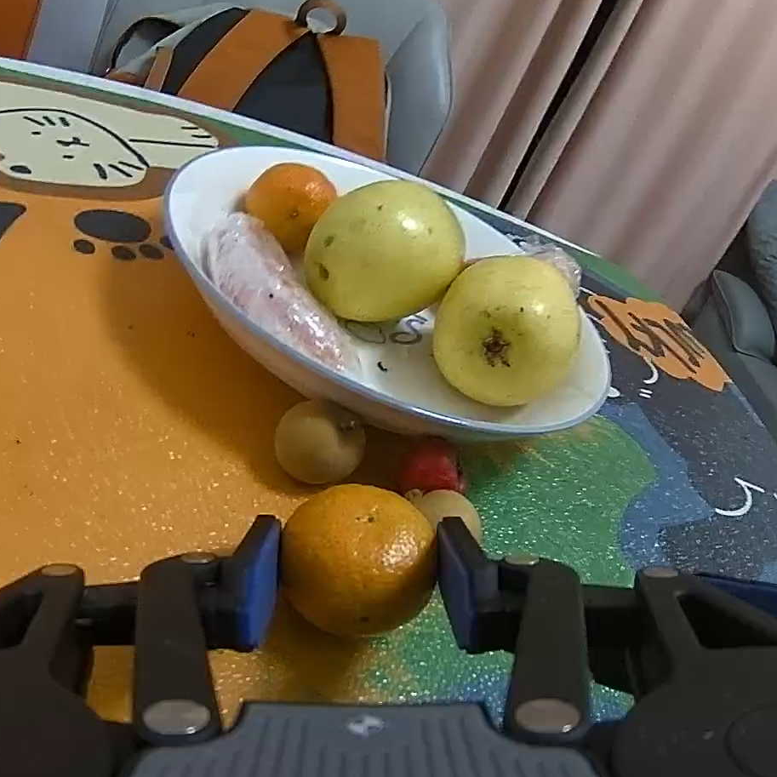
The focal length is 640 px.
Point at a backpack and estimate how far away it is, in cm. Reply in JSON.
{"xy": [262, 65], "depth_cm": 66.6}
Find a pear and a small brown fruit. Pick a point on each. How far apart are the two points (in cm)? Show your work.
Pear: pixel (507, 322), depth ≈ 22.3 cm
Small brown fruit: pixel (318, 437), depth ≈ 18.8 cm
Difference in the image plane ≈ 7.5 cm
Depth difference = 22.3 − 18.8 = 3.5 cm
Total distance = √(difference in the image plane² + depth difference²) = √(7.5² + 3.5²) = 8.3 cm
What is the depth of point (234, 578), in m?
0.105
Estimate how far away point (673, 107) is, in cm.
148.2
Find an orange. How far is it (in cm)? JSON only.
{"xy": [357, 560], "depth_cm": 13.1}
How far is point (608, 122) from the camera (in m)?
1.495
